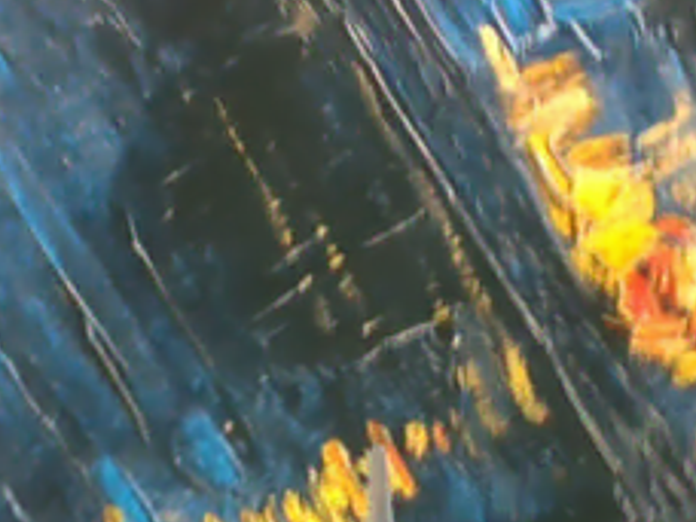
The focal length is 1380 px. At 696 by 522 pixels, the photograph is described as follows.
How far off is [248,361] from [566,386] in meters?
0.070

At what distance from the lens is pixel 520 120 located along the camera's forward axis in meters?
0.287

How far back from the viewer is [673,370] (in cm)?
30.0

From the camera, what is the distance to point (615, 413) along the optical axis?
0.302m

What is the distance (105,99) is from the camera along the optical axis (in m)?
0.282

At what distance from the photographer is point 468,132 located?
11.32 inches

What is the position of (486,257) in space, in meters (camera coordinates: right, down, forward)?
(0.030, -0.001, 0.293)

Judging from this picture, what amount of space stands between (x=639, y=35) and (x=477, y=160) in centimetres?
4.2

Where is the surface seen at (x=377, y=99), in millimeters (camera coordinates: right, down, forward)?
(6, -33, 285)

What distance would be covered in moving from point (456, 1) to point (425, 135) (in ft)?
0.090

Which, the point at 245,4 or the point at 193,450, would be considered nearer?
the point at 245,4

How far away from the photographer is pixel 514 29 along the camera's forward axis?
283 mm

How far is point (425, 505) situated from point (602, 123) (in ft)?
0.303

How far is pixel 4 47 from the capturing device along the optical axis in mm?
280

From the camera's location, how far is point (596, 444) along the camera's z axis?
0.304 metres

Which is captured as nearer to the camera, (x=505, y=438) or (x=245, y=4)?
(x=245, y=4)

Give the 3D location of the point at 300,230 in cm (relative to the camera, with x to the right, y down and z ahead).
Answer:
(-1.0, -0.6, 29.1)

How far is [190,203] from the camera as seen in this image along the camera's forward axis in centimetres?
28.9

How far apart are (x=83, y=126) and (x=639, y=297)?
0.122 metres

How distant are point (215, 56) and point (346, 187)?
3.7 centimetres
